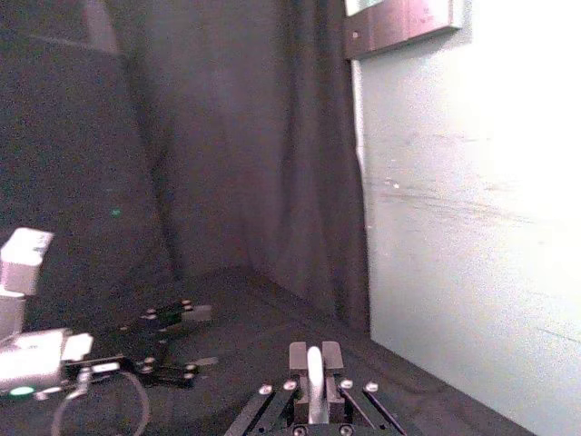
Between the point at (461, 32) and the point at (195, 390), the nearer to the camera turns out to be the point at (195, 390).
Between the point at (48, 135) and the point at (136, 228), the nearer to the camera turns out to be the point at (48, 135).
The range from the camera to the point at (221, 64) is 792 mm.
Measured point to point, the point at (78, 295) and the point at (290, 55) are 722 mm apart.
